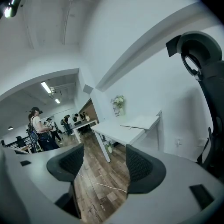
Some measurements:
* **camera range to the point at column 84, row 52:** 1.2 m
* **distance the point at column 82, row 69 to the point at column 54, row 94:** 3.6 m
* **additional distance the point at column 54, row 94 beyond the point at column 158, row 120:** 2.7 m
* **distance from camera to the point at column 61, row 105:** 4.8 m
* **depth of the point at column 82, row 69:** 1.3 m
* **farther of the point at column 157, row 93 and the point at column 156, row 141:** the point at column 156, row 141
